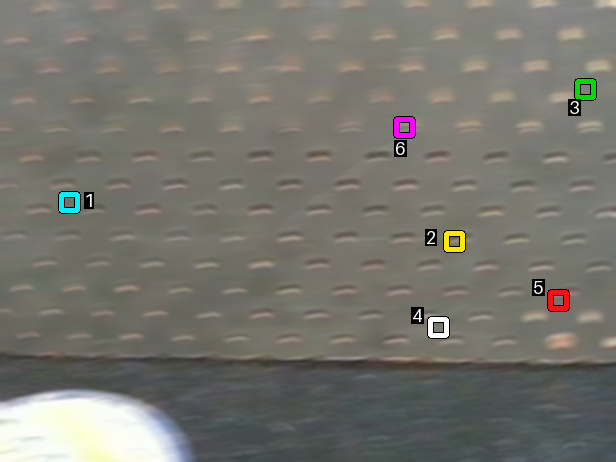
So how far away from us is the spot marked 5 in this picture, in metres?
~0.350 meters
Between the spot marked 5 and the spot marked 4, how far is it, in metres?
~0.056 meters
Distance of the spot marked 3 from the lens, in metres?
~0.316 meters
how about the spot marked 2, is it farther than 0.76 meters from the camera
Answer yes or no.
No
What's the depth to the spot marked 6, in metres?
~0.322 meters
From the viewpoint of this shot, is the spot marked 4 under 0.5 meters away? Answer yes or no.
Yes
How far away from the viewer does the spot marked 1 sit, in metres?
~0.335 meters
